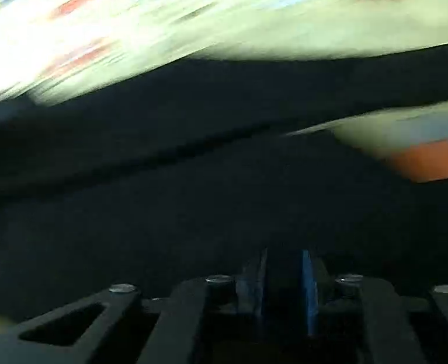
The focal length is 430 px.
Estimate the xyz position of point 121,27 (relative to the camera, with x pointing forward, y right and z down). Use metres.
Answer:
(0.561, -0.144, -0.208)

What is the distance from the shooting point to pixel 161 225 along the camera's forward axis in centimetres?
21.3

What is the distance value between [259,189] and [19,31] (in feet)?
2.13

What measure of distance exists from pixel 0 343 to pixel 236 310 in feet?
0.17

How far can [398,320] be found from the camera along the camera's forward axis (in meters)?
0.07

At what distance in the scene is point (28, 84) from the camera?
453 mm

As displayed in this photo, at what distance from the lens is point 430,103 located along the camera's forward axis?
0.915ft

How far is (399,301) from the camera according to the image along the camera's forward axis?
0.273 ft

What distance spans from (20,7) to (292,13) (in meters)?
0.68

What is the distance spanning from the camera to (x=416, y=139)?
0.815 ft

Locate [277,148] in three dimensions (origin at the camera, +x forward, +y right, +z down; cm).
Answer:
(25.5, 3.1, -1.9)

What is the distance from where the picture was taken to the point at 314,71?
1.055 feet

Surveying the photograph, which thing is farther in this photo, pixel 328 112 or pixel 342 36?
pixel 342 36

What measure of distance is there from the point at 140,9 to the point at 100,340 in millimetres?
631

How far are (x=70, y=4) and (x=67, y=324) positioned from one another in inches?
32.32

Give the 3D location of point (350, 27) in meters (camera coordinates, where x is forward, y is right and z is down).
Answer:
(0.418, 0.128, -0.160)

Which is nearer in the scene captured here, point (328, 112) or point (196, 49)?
point (328, 112)

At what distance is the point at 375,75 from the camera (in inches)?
12.16

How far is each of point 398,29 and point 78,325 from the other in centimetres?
42.1

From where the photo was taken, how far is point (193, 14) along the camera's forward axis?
1.797 ft
